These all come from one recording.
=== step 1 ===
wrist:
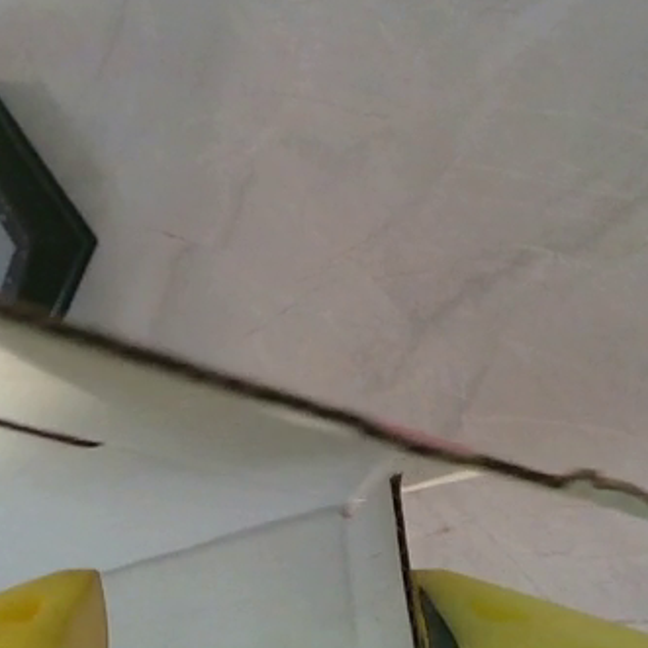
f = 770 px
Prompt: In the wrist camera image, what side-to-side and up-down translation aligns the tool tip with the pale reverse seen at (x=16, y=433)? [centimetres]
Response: left: 3.0 cm; up: 1.6 cm

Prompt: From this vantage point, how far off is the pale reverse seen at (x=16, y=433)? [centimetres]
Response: 9.8 cm

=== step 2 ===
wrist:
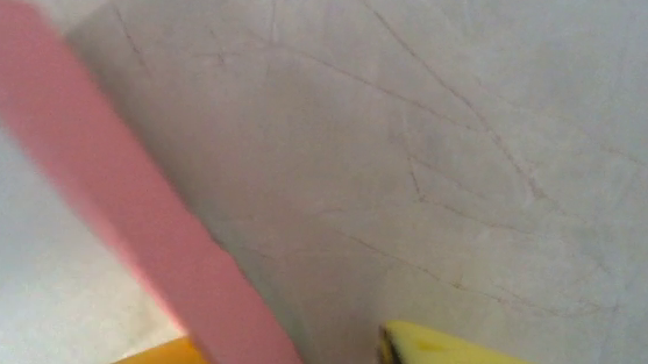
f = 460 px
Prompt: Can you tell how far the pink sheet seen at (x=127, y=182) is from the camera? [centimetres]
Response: 7.8 cm

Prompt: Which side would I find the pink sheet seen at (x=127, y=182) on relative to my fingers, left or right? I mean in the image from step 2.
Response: left

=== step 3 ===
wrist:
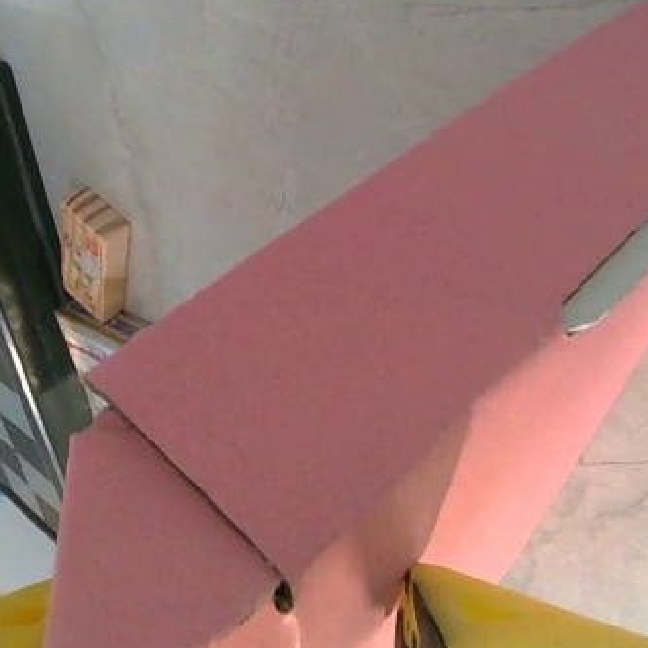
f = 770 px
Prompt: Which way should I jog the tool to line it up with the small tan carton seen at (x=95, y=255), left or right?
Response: left

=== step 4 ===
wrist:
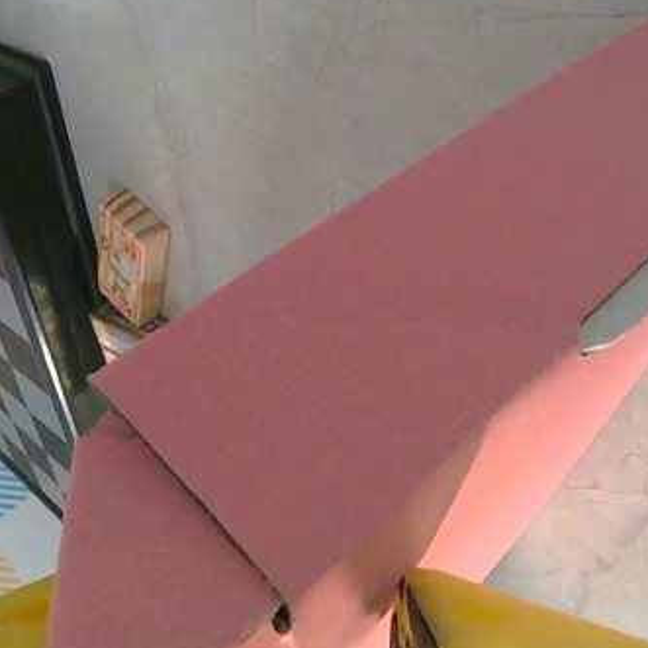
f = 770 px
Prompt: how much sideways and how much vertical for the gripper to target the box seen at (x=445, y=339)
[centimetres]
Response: right: 2.1 cm; up: 3.4 cm

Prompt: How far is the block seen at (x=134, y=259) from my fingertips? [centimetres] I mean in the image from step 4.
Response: 23.3 cm

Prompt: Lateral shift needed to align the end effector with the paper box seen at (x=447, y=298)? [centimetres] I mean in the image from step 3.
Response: right: 2.2 cm

